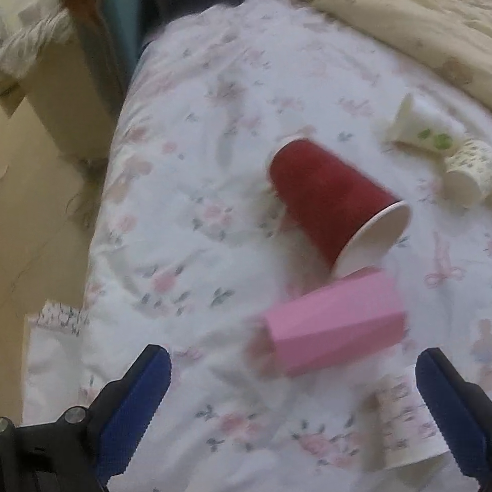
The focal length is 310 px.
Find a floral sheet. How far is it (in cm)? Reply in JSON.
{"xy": [255, 485], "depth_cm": 19.3}
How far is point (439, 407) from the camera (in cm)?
8.8
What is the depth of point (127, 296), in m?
0.244
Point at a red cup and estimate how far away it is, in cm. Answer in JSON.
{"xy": [350, 217], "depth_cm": 22.3}
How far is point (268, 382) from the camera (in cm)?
23.2
